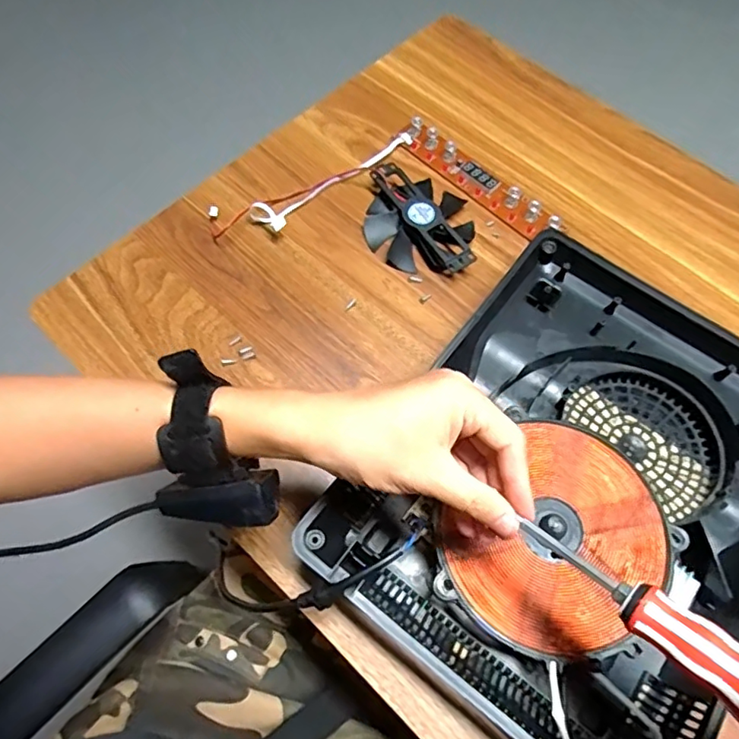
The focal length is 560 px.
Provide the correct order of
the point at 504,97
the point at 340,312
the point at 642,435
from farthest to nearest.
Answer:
1. the point at 504,97
2. the point at 340,312
3. the point at 642,435

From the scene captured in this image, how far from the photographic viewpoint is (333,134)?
0.600 meters

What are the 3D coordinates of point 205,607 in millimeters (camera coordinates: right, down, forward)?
(-164, 238, 566)

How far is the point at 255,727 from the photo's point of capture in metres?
0.490

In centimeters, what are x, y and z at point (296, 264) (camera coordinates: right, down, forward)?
(-6.9, -9.9, 53.3)

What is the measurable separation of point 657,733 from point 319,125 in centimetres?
60.3

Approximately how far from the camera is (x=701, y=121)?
227.5 centimetres

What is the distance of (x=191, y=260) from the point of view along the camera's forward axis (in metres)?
0.532

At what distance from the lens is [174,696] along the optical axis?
0.497 m

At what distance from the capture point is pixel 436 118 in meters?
0.622

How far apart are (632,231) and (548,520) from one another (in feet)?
1.098

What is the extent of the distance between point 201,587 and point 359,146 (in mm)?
485

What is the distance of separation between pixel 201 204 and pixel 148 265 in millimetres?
89

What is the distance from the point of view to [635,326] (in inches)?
18.87

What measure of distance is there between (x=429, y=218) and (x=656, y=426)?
10.62 inches

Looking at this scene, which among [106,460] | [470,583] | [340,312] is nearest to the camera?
[106,460]

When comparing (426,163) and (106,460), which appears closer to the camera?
(106,460)

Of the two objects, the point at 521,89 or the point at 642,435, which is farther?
the point at 521,89

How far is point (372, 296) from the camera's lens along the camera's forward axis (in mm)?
526

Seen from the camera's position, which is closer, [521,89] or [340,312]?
[340,312]

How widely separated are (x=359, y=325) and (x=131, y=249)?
232 millimetres

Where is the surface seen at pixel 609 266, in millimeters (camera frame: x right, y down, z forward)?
(207, -89, 486)

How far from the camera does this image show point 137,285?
52.3cm
